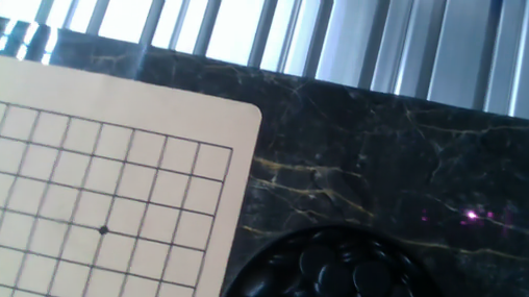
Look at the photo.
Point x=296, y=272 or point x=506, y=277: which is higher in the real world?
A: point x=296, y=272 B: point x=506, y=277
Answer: A
